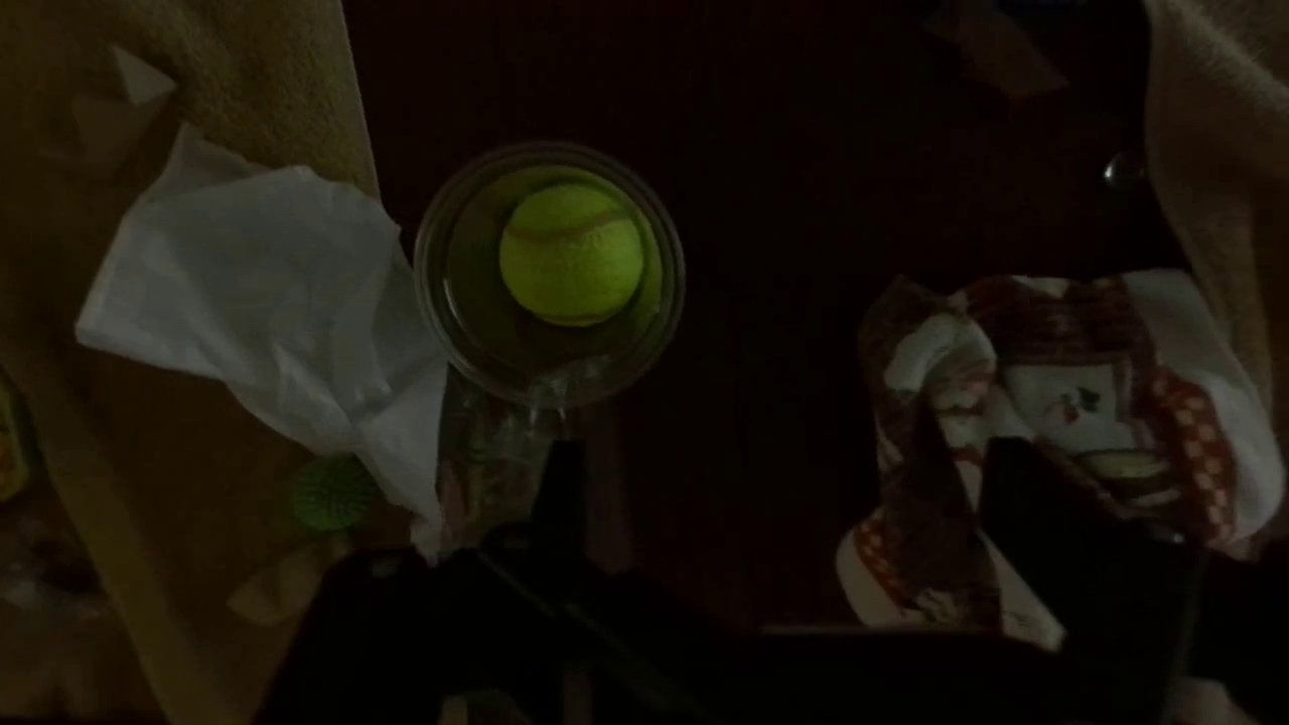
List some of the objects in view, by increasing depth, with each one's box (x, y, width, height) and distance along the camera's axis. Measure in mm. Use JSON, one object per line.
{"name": "yellow tennis ball", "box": [499, 183, 144, 143], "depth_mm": 274}
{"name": "clear plastic cup", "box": [414, 142, 271, 267], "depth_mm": 300}
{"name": "patterned kitchen towel", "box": [837, 270, 447, 379], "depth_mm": 317}
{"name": "tan towel", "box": [1146, 0, 143, 432], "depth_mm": 323}
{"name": "white paper napkin", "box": [77, 125, 371, 417], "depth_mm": 333}
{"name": "green spiky ball", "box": [292, 454, 87, 78], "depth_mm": 372}
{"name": "tan towel", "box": [0, 0, 375, 725], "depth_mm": 395}

